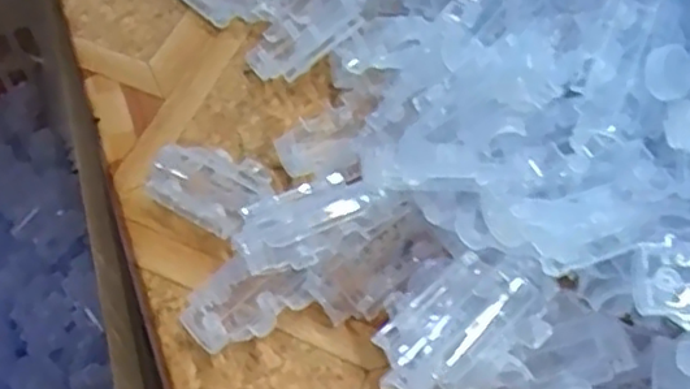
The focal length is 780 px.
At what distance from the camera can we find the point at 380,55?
1.230ft

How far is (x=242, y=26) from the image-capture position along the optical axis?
0.442m

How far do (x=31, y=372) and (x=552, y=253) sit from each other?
0.712 m

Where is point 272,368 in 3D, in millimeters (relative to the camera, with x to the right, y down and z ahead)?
(-30, 73, 326)

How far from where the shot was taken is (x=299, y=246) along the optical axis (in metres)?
0.329

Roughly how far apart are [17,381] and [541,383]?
69.2 centimetres

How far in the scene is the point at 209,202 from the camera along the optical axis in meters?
0.360

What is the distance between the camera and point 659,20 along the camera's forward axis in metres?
0.305

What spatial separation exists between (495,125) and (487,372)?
0.091 m

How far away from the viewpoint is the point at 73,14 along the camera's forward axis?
0.447m

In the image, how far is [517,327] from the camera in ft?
0.870

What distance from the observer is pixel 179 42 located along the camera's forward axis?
438mm

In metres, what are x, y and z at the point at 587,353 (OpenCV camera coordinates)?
(0.085, 0.056, 0.276)

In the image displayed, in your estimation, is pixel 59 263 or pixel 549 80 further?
pixel 59 263

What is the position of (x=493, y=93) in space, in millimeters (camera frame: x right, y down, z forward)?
(56, -38, 295)

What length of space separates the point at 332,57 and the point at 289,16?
3.7 centimetres

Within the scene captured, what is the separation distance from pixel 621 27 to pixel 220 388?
21.3 cm

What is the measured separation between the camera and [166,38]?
44.0 cm

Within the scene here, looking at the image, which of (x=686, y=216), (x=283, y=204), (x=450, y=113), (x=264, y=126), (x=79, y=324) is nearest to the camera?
(x=686, y=216)

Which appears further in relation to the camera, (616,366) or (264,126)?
(264,126)

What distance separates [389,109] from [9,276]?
650mm

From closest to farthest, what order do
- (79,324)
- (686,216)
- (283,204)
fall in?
(686,216) → (283,204) → (79,324)

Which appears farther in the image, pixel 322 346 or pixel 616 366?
pixel 322 346
